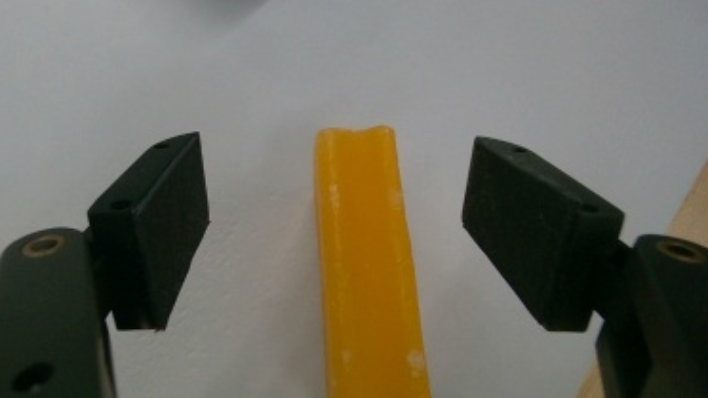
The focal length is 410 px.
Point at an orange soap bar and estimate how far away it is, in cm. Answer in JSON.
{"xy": [373, 338], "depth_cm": 12.8}
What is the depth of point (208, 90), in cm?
23.2
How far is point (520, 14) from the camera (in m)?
0.25
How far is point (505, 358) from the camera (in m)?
0.18
